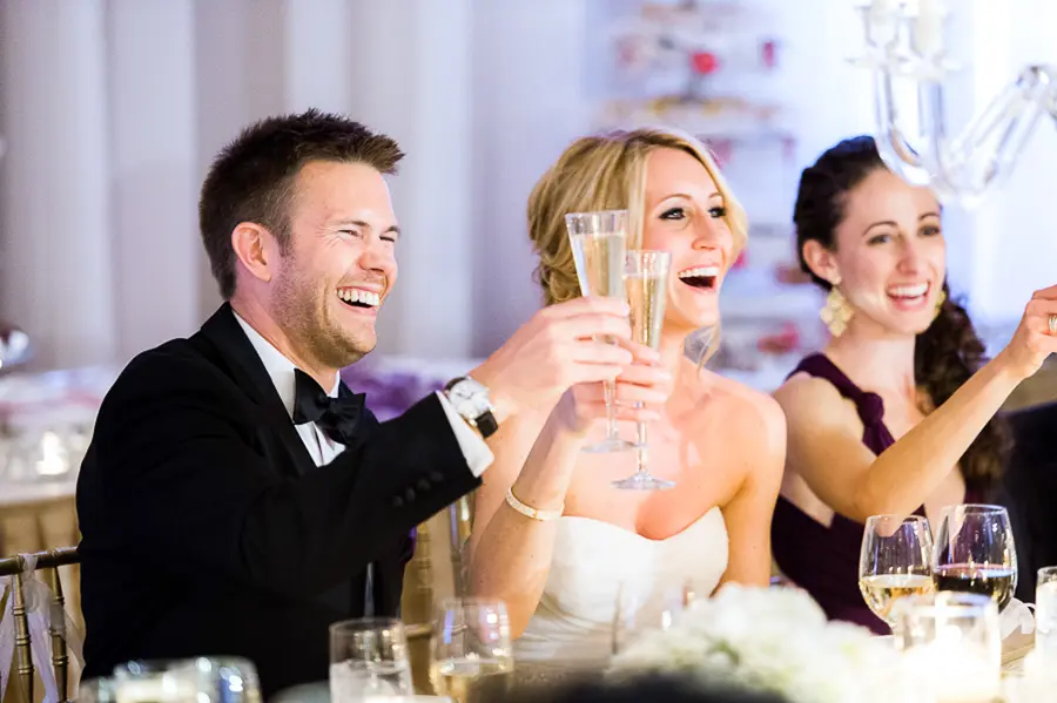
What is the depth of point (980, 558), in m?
3.126
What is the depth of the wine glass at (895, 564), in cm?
313.1
